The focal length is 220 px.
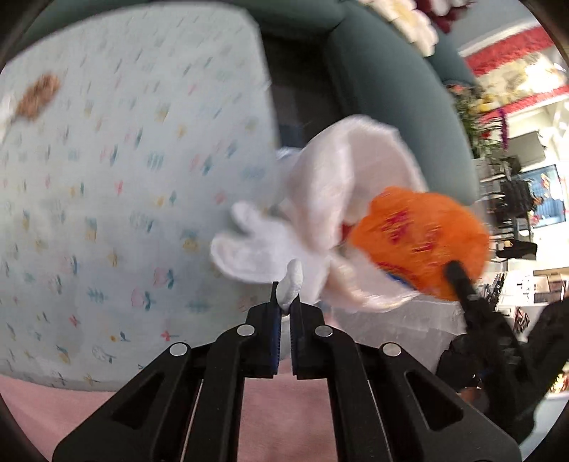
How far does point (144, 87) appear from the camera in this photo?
0.17 metres

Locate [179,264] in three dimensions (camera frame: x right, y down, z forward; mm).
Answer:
(-92, 30, 172)

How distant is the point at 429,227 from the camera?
166 millimetres

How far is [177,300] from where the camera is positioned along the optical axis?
0.17 m

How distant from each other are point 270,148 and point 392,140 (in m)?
0.20

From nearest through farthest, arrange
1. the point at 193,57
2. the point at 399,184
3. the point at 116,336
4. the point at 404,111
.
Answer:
the point at 116,336
the point at 193,57
the point at 399,184
the point at 404,111

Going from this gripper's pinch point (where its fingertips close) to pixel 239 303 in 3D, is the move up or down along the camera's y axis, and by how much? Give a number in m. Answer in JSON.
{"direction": "down", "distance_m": 0.032}

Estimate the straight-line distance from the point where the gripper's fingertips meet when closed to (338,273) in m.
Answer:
0.10

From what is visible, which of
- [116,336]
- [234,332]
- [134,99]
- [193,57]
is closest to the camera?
[234,332]

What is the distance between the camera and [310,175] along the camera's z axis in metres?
0.21

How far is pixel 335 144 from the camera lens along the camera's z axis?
20.9 cm

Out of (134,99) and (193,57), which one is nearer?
(134,99)

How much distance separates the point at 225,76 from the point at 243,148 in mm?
108

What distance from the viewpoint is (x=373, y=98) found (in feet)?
1.69

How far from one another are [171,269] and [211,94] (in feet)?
0.63

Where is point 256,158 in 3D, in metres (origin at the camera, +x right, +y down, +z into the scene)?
(-0.030, -0.074, 0.216)

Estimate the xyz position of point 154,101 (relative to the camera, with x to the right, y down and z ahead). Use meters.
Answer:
(-0.141, -0.139, 0.173)

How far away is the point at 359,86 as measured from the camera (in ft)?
1.78

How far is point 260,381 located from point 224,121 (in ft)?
0.83

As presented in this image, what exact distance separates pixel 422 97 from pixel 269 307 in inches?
31.11

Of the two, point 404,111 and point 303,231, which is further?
point 404,111

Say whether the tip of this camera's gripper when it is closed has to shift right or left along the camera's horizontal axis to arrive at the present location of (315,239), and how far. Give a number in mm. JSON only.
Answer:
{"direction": "right", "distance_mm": 28}

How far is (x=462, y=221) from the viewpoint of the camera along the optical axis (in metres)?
0.15

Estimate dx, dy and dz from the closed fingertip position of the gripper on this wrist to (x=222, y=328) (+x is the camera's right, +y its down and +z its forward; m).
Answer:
(-0.057, 0.055, 0.049)

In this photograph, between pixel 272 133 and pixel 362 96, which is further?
pixel 362 96

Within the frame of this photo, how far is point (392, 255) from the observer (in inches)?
7.20

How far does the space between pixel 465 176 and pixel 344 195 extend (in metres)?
0.80
